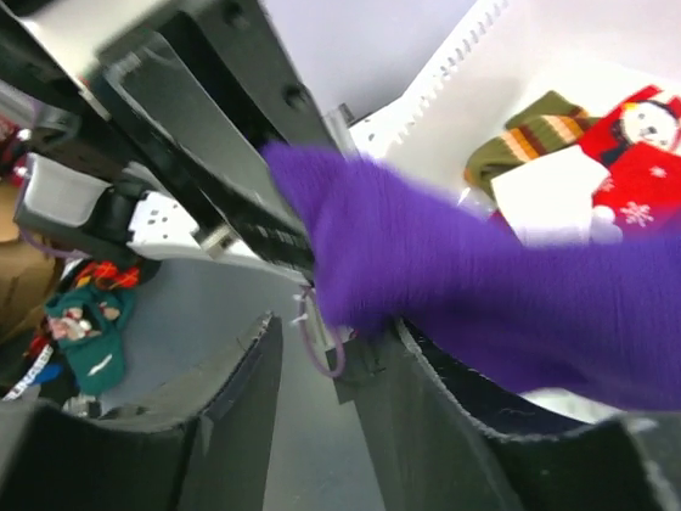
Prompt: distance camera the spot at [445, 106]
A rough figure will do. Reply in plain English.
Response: Along the camera's viewing axis, the spot at [445, 106] is 51 cm out.

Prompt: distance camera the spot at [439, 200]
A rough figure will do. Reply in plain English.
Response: Along the camera's viewing axis, the spot at [439, 200] is 14 cm out.

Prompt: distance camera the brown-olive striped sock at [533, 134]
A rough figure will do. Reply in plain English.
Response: Along the camera's viewing axis, the brown-olive striped sock at [533, 134] is 53 cm out.

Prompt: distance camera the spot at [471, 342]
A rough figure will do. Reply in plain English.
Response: Along the camera's viewing axis, the spot at [471, 342] is 14 cm out.

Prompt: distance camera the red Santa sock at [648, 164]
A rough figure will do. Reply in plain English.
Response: Along the camera's viewing axis, the red Santa sock at [648, 164] is 46 cm out.

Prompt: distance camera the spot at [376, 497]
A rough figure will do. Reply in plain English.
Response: Along the camera's viewing axis, the spot at [376, 497] is 49 cm out.

